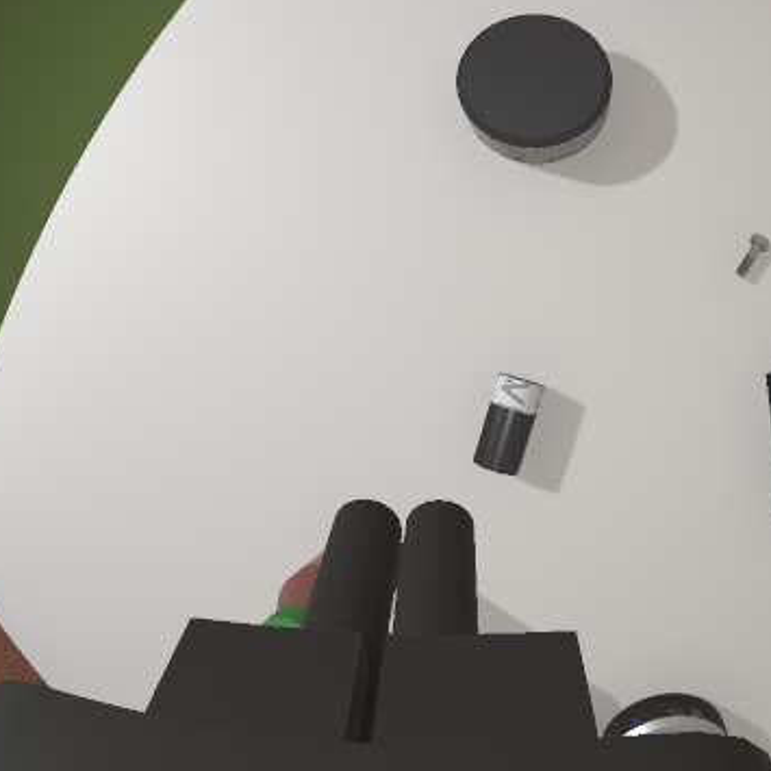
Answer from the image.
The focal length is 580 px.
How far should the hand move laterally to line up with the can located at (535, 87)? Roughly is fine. 0.05m right
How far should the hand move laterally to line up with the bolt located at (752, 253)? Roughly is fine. 0.17m right
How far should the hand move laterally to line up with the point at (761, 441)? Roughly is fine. 0.18m right
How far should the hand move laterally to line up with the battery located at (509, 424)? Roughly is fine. 0.04m right
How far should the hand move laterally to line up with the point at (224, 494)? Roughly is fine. 0.15m left
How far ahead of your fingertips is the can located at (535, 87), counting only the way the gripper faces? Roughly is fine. 0.23m
